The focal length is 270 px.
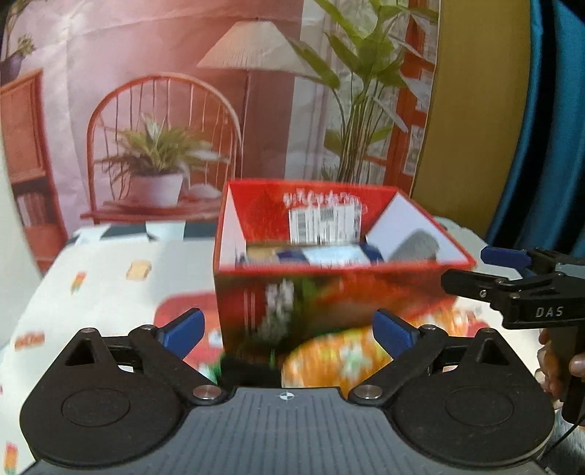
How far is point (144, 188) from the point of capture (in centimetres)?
61.3

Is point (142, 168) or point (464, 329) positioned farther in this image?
point (142, 168)

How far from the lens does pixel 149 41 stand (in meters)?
0.420

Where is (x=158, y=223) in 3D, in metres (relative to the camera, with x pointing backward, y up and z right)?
(-0.545, 0.050, -0.278)

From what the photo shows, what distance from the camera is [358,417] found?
0.050 meters

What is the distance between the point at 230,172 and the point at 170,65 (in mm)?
305

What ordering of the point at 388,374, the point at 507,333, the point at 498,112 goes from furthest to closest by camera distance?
the point at 498,112 > the point at 507,333 > the point at 388,374

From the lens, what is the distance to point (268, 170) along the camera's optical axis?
66.4cm

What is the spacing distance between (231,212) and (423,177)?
24.11 inches

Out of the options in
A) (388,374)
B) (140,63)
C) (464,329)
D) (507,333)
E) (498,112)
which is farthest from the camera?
(498,112)

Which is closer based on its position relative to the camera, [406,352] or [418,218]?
[406,352]

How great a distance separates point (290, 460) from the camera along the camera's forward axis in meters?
0.039

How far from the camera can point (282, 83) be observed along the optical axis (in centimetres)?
54.5

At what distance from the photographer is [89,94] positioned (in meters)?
0.443

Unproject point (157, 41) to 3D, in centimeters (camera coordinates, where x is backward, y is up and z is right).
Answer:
(-42.6, 45.2, -28.6)

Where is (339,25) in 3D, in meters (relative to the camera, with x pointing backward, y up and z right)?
(-0.476, 0.518, 0.122)

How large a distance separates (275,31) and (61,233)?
0.788m

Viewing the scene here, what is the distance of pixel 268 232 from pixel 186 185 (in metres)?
0.306

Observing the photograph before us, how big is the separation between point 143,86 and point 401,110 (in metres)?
0.642

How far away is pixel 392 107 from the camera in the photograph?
61.1cm

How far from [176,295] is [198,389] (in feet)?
1.114

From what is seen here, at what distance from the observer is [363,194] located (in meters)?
0.452

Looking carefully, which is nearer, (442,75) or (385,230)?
(385,230)
